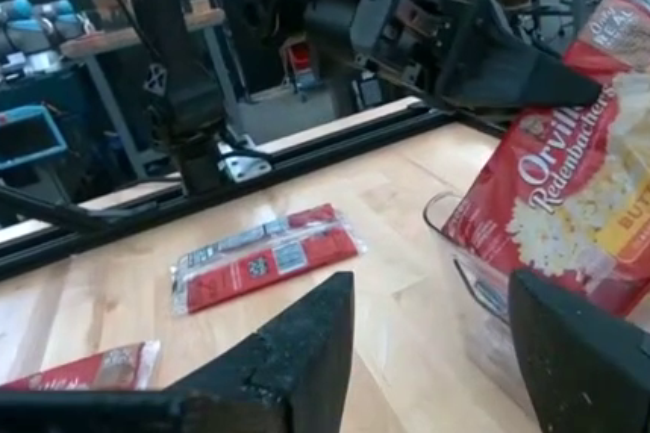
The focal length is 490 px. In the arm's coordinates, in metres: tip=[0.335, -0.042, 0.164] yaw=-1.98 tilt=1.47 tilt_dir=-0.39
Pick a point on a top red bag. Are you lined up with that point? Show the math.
Top red bag: pixel (611, 177)
Going straight down, the gripper lands: below the image
Gap right in the image ≈ 0.088 m
Gap up in the image ≈ 0.120 m
Image right, in the arm's axes = (cos(yaw), sin(yaw)) = (cos(-1.98), sin(-1.98)) = (-0.398, -0.917)
Image up, in the arm's axes = (-sin(yaw), cos(yaw)) = (0.917, -0.398)
Move = gap right · image right + gap up · image up = 0.088 · (-0.398, -0.917) + 0.120 · (0.917, -0.398) = (0.075, -0.128) m
New position = tip + move = (0.335, -0.042) + (0.075, -0.128) = (0.410, -0.170) m
Distance to move = √(0.075² + (-0.128)²) = 0.148 m
Lined up (within 0.02 m)? 0.148 ≥ 0.02, so no
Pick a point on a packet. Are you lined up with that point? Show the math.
Packet: pixel (305, 241)
Going straight down, the gripper lands: below the image
Gap right in the image ≈ -0.122 m
Gap up in the image ≈ 0.318 m
Image right, in the arm's axes = (cos(yaw), sin(yaw)) = (cos(-1.98), sin(-1.98)) = (-0.398, -0.917)
Image up, in the arm's axes = (-sin(yaw), cos(yaw)) = (0.917, -0.398)
Move = gap right · image right + gap up · image up = -0.122 · (-0.398, -0.917) + 0.318 · (0.917, -0.398) = (0.340, -0.015) m
New position = tip + move = (0.335, -0.042) + (0.340, -0.015) = (0.675, -0.057) m
Distance to move = √(0.340² + (-0.015)²) = 0.340 m
Lined up (within 0.02 m)? 0.340 ≥ 0.02, so no
